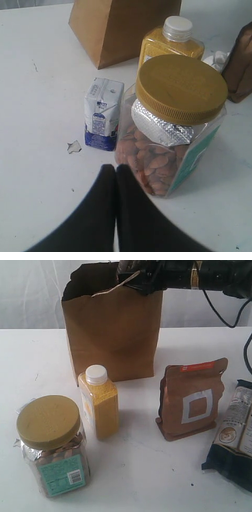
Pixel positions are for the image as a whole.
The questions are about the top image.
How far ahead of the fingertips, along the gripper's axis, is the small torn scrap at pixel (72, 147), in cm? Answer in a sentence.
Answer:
Depth-wise, along the approach, the small torn scrap at pixel (72, 147) lies in front of the fingers by 24.0 centimetres.
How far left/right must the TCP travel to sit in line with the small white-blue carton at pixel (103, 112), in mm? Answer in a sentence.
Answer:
The arm's lateral step to align the jaws with the small white-blue carton at pixel (103, 112) is 13 millimetres left.
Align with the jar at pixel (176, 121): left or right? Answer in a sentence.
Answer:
In this image, the jar at pixel (176, 121) sits on the gripper's right.
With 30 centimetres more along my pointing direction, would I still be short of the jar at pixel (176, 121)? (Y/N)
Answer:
N
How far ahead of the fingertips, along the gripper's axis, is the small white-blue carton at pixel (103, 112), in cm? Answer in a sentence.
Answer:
In the gripper's forward direction, the gap from the tips to the small white-blue carton at pixel (103, 112) measures 20.6 centimetres.
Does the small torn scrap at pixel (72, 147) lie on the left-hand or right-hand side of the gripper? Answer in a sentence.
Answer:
Aligning the TCP with the small torn scrap at pixel (72, 147) requires a shift to the left.
